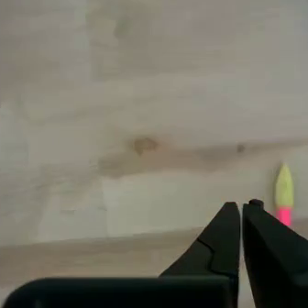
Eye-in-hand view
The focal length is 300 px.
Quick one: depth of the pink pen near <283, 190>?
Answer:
approx. 0.167 metres
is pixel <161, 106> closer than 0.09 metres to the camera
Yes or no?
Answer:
no
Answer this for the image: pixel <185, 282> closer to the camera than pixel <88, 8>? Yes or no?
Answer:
yes
